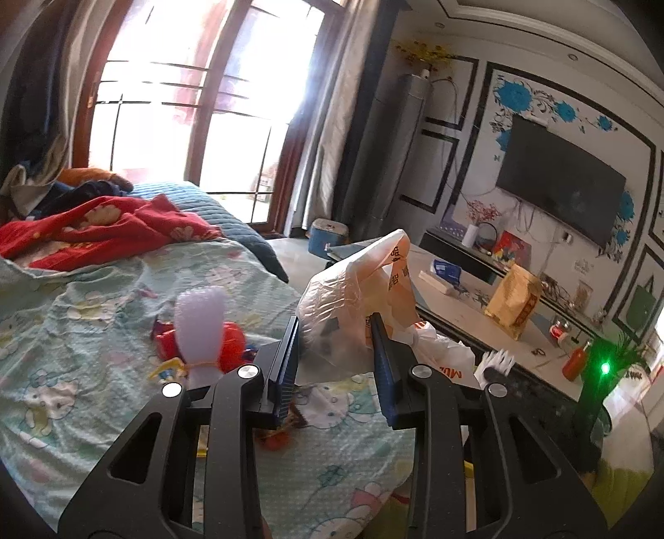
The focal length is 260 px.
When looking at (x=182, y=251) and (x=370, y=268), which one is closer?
(x=370, y=268)

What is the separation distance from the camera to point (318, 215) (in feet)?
7.029

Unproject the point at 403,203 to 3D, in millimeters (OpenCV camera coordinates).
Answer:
(744, -632, 2550)

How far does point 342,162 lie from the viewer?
193.0 cm

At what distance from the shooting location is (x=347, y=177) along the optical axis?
7.090 feet

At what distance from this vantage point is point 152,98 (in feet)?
3.247

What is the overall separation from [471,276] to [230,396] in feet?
4.906

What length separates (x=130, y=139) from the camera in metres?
1.024

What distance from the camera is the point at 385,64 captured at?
71.11 inches

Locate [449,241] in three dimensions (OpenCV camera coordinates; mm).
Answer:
(972, -193, 1968)

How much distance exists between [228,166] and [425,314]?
1651 mm

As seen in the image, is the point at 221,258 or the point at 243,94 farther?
the point at 243,94

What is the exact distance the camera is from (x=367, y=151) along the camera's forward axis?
218.7 cm

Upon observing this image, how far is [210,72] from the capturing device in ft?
3.712

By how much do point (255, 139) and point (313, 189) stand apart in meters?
0.628

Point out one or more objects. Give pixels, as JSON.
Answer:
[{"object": "bed", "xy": [82, 331]}]

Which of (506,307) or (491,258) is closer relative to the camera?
(506,307)

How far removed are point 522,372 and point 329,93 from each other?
84.69 inches
